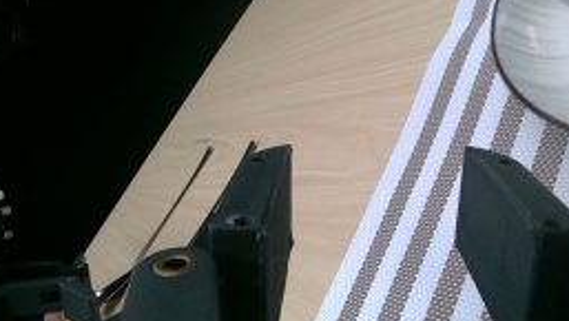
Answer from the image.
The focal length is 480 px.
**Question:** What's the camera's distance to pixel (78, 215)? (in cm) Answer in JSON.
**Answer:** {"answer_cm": 120.4}

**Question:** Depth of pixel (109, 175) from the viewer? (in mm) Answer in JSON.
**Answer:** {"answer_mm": 1235}

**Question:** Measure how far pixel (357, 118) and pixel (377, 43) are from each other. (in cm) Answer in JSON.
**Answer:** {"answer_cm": 7.1}

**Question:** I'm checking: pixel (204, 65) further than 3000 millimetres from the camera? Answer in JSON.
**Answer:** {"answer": false}

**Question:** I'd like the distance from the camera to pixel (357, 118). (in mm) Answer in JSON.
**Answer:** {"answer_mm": 296}

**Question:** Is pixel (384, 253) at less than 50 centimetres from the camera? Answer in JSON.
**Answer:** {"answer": true}

